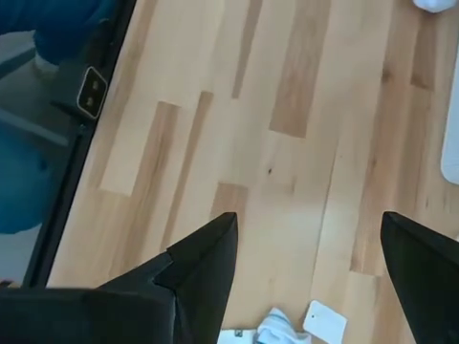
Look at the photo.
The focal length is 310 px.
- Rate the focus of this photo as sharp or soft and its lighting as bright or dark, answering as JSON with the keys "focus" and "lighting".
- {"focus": "soft", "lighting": "bright"}
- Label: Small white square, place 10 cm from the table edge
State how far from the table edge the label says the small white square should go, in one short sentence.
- The label says it should go 10 cm from the table edge.
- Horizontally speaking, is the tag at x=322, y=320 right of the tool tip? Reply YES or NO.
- YES.
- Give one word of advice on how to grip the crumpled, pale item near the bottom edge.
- Gently
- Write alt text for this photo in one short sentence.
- A black gripper hovers over a striped wooden surface with a few pale items around its edges.
